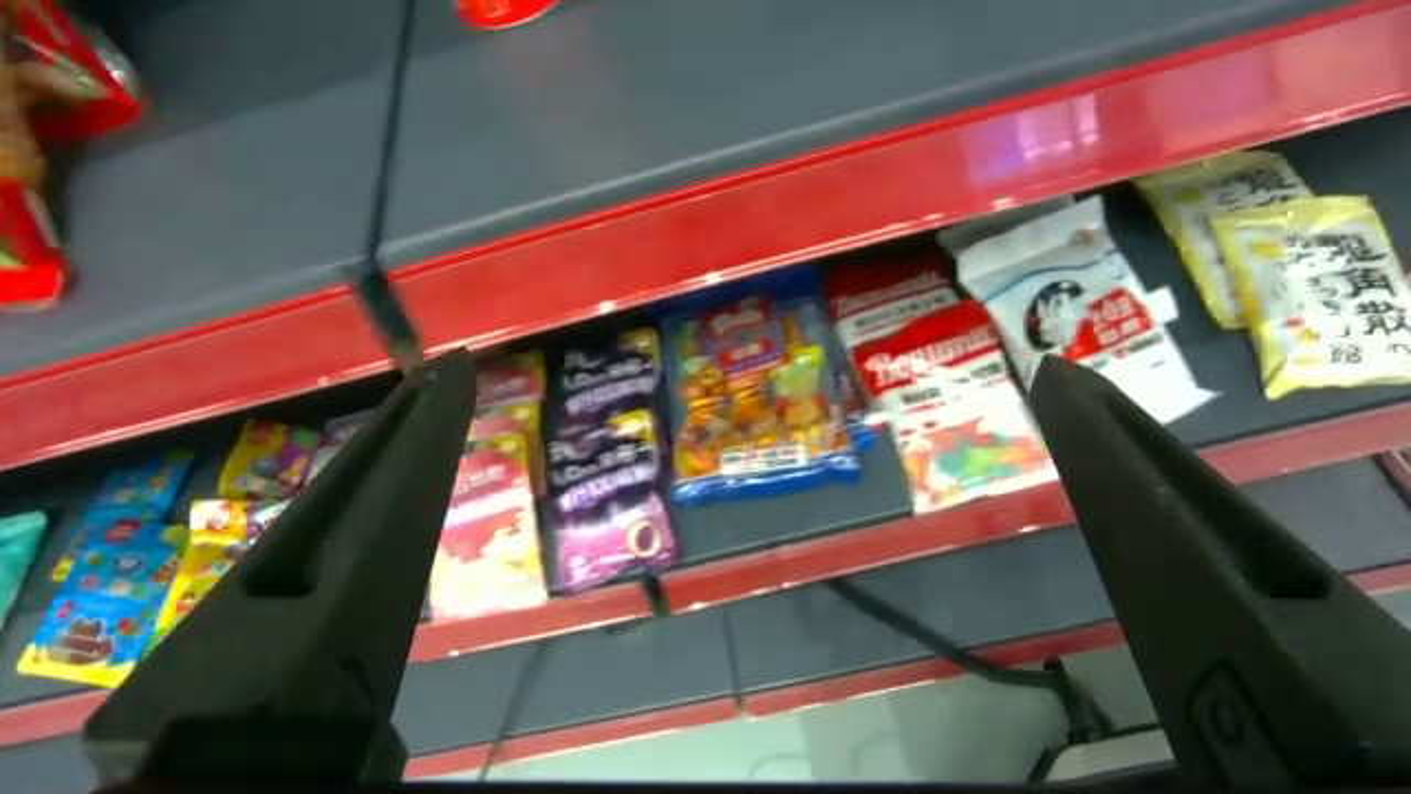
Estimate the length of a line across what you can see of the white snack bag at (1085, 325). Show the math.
Real size ≈ 12.6 cm
Opposite edges: (1017, 365), (1145, 291)
Apparent size = √((1145 - 1017)² + (365 - 291)²) = 148 px
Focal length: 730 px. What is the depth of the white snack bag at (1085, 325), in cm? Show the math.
Distance from the camera = focal length × real size / apparent size = 730 × 12.6 / 148 = 62.1 cm
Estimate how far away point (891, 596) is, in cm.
97.3
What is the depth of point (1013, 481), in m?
0.604
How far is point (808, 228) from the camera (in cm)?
27.8
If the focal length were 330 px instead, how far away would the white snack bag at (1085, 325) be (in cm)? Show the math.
Distance from the camera = focal length × real size / apparent size = 330 × 12.6 / 148 = 28.1 cm
